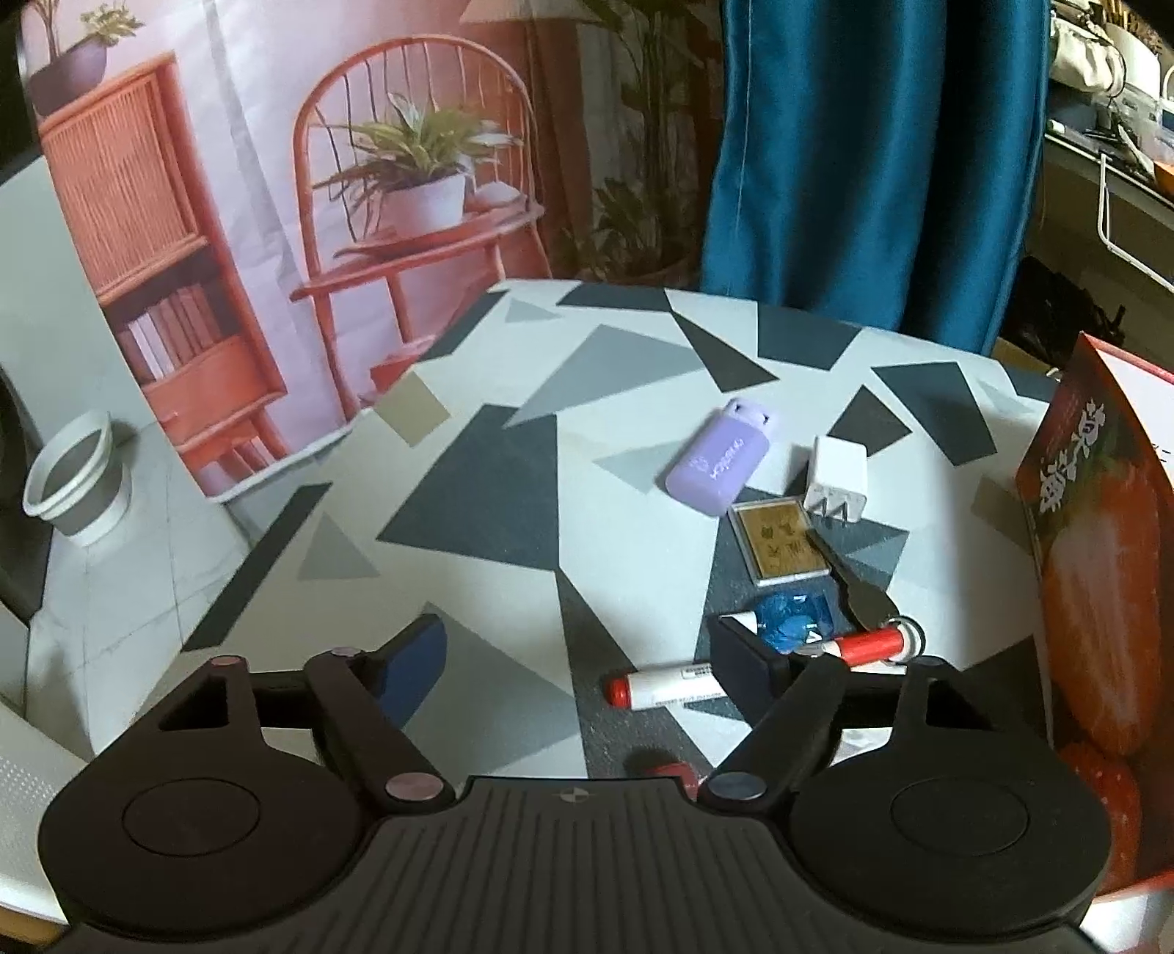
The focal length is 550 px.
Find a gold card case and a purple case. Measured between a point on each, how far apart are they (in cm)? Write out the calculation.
Gold card case: pixel (768, 528), depth: about 30.4 cm
Purple case: pixel (723, 455), depth: about 31.9 cm
Gap in the image plane: about 4.9 cm
Depth gap = 31.9 - 30.4 = 1.5 cm
Straight-line distance = sqrt(gap in the image plane^2 + depth gap^2) = sqrt(4.9^2 + 1.5^2) = 5.1 cm
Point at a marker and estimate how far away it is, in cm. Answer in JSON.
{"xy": [666, 684], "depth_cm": 23.6}
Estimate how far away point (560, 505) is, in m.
0.33
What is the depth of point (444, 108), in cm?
68.5
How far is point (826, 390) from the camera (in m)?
0.40
